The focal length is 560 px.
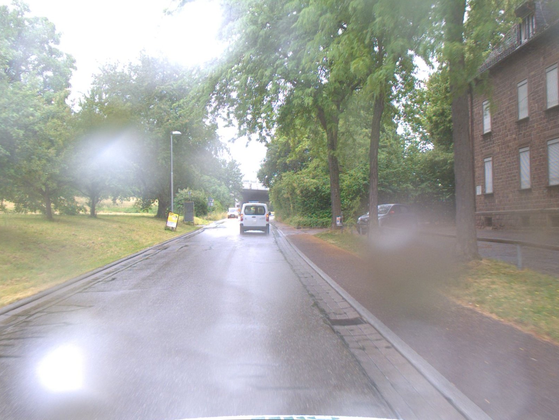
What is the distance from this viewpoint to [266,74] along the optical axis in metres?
17.7

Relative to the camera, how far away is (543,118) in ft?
85.4

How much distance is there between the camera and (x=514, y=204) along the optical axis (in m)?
29.1

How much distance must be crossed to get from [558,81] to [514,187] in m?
6.10

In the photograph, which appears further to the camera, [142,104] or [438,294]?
[142,104]

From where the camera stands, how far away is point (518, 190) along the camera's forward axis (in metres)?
28.6

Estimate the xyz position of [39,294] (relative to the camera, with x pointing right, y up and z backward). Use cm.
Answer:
(-442, -148, -1028)

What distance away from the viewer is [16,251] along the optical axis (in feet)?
46.3

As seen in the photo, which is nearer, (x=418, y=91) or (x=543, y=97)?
(x=543, y=97)

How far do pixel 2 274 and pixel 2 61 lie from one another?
21.3 ft

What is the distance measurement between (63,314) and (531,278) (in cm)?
756

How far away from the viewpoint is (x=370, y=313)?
26.6 ft

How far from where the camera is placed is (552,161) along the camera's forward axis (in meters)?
25.4

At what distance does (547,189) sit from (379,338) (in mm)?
22222

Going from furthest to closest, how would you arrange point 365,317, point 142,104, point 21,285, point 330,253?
1. point 142,104
2. point 330,253
3. point 21,285
4. point 365,317

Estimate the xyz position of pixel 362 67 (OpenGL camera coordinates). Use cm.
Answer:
(131, 213, -888)

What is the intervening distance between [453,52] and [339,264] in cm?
752

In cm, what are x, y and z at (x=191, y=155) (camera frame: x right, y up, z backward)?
(-668, 393, -4270)

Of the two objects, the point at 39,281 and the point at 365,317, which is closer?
the point at 365,317

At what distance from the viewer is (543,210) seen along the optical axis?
2610cm

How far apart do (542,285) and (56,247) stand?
43.7 feet

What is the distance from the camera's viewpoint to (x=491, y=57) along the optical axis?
880cm

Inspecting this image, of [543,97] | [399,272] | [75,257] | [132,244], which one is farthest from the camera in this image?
[543,97]
